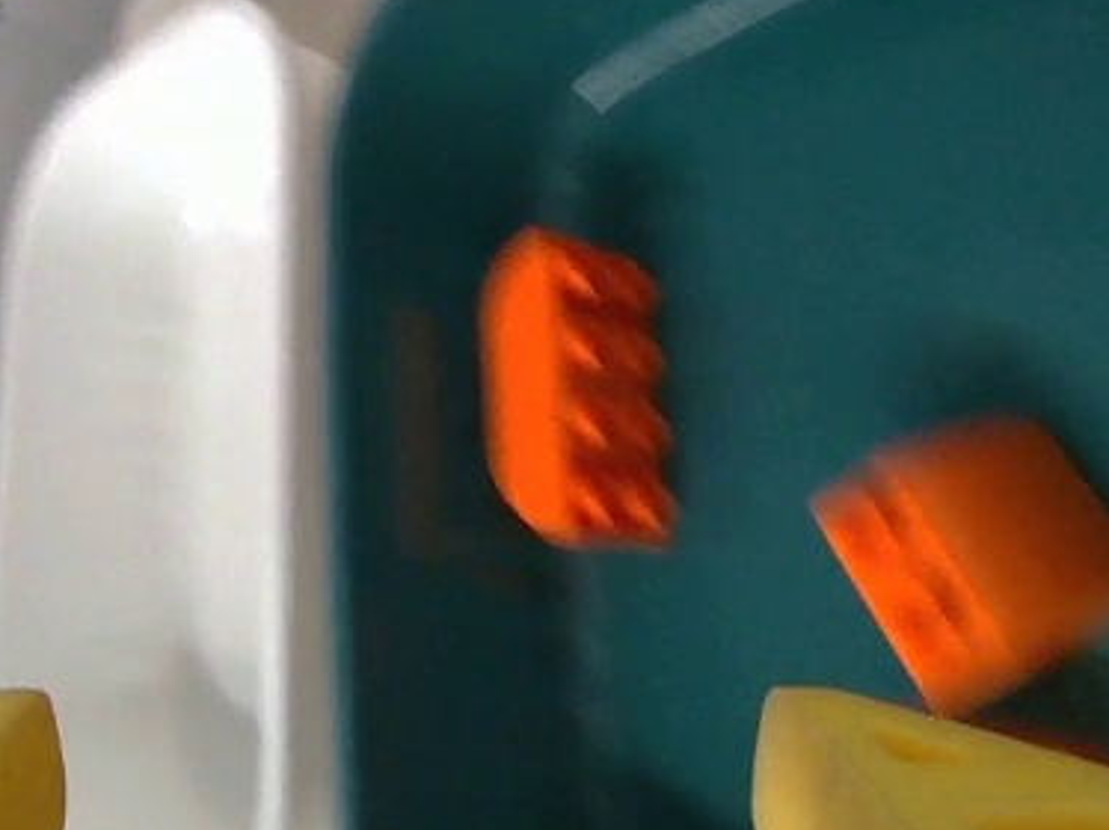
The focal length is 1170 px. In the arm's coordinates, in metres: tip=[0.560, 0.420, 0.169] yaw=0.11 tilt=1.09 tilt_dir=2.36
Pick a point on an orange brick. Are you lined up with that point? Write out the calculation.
Orange brick: pixel (982, 552)
Where the gripper would land, going straight down: (1101, 711)
Gap right in the image ≈ -0.005 m
Gap up in the image ≈ 0.023 m
Image right, in the arm's axes = (cos(yaw), sin(yaw)) = (cos(0.11), sin(0.11)) = (0.994, 0.110)
Image up, in the arm's axes = (-sin(yaw), cos(yaw)) = (-0.110, 0.994)
Move = gap right × image right + gap up × image up = -0.005 × (0.994, 0.110) + 0.023 × (-0.110, 0.994) = (-0.008, 0.022) m
New position = tip + move = (0.560, 0.420) + (-0.008, 0.022) = (0.552, 0.442) m
Length of the move = √((-0.008)² + 0.022²) = 0.023 m
Lined up (within 0.02 m)? 0.023 ≥ 0.02, so no
